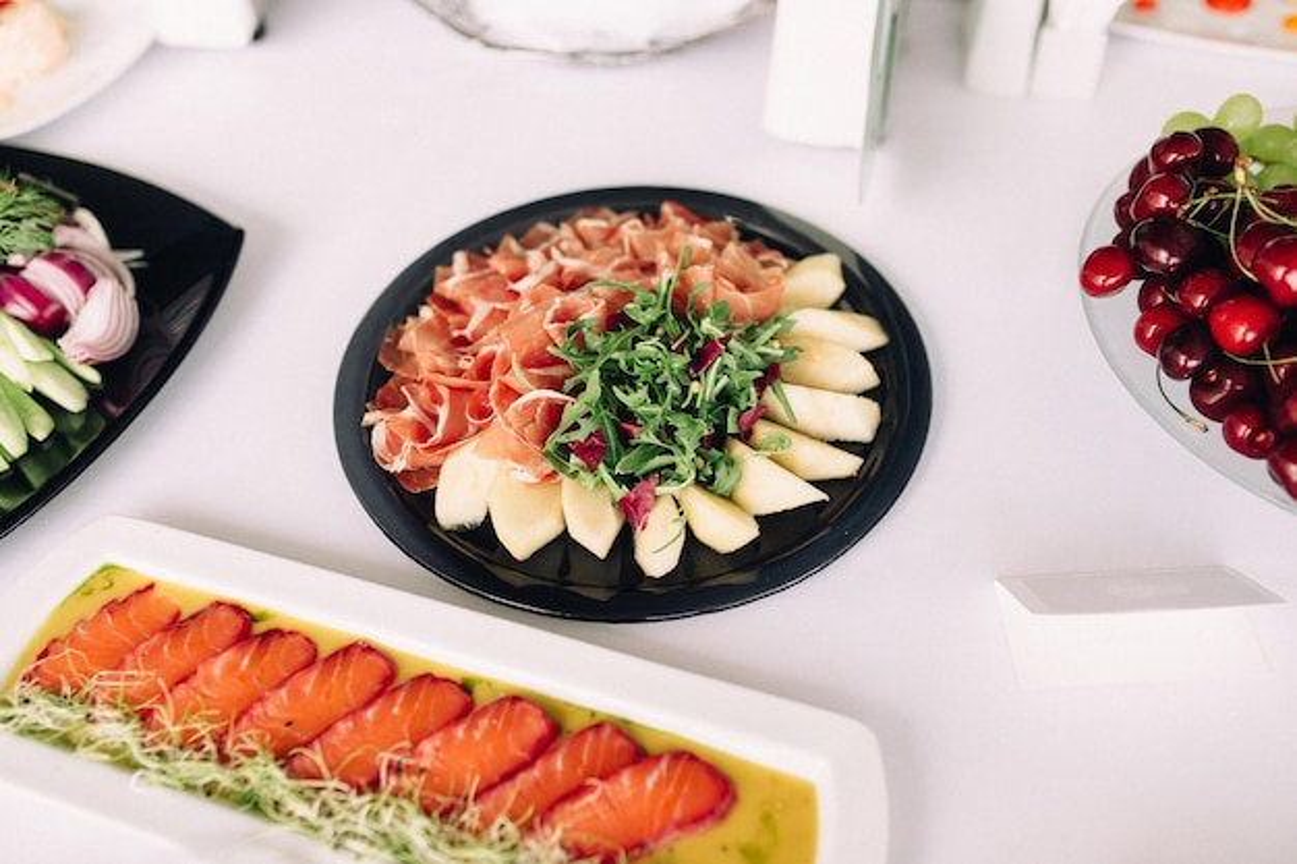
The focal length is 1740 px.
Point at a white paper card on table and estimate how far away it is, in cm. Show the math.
Location: (1132, 626)
Opposite edges: (1005, 628), (1281, 601)
Size in the image = √((1281 − 1005)² + (628 − 601)²) = 277 px
Physical size ≈ 12.6 cm
Distance from the camera = focal length × physical size / size in the image = 1740 × 12.6 / 277 = 79.1 cm
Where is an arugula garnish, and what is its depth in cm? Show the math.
Location: (664, 392)
Opposite edges: (554, 465), (784, 313)
Size in the image = √((784 − 554)² + (465 − 313)²) = 276 px
Physical size ≈ 13.3 cm
Distance from the camera = focal length × physical size / size in the image = 1740 × 13.3 / 276 = 83.8 cm
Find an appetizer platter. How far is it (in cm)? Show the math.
Location: (632, 402)
Opposite edges: (334, 423), (927, 386)
Size in the image = √((927 − 334)² + (423 − 386)²) = 594 px
Physical size ≈ 29.3 cm
Distance from the camera = focal length × physical size / size in the image = 1740 × 29.3 / 594 = 85.8 cm
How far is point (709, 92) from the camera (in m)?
1.11
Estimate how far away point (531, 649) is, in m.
0.80
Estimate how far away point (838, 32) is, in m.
0.97
